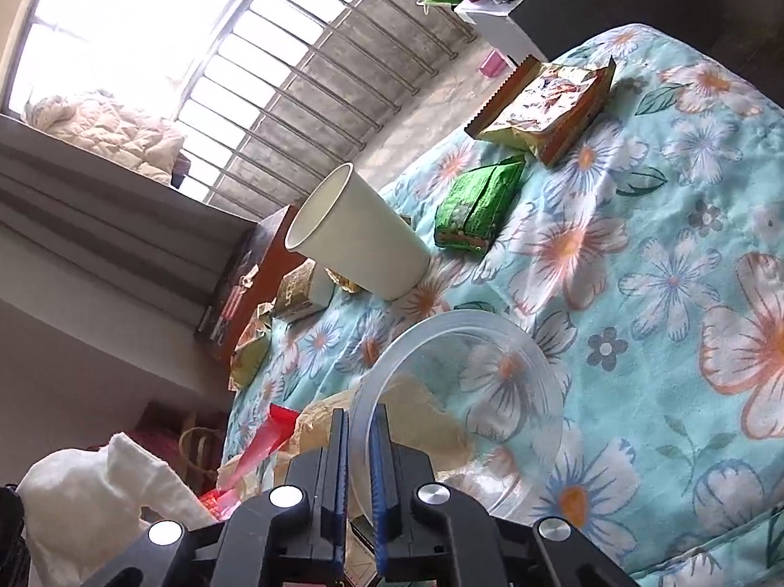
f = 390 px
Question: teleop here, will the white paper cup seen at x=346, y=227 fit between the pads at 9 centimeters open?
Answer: Yes.

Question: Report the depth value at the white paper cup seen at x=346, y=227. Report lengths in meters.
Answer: 0.239

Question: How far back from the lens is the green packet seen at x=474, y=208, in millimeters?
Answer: 235

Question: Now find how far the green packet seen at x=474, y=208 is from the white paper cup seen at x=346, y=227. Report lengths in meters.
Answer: 0.082

